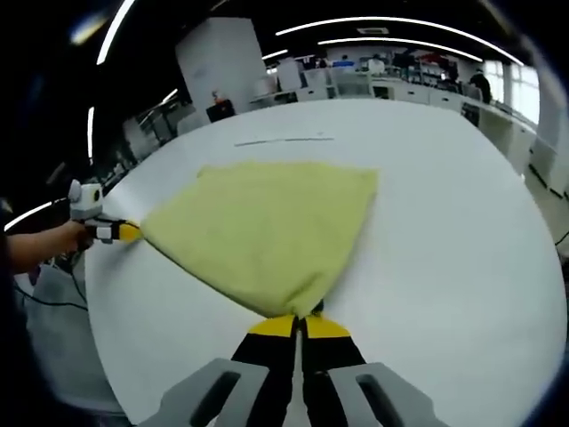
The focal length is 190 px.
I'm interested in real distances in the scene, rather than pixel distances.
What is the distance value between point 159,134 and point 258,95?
3.483m

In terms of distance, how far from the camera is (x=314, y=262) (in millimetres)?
150

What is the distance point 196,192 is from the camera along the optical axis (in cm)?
29.6

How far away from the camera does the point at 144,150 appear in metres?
3.545

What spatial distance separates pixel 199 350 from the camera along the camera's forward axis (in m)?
0.124

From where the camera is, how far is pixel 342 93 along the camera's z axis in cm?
173.9

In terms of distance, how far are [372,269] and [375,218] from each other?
0.196 ft

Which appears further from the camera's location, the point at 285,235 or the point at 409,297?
the point at 285,235

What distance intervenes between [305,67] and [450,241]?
2696 millimetres

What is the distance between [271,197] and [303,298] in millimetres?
131

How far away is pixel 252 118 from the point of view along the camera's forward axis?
0.740 metres

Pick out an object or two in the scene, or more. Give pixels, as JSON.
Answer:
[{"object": "desk", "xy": [462, 231]}]

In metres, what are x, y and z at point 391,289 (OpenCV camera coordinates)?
(0.077, 0.048, 0.130)

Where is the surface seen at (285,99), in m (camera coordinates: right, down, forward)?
(-0.135, -1.985, 2.394)

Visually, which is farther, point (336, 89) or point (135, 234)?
point (336, 89)

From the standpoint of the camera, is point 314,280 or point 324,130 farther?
point 324,130

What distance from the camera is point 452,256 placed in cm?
12.8

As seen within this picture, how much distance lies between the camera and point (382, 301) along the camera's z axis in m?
0.126
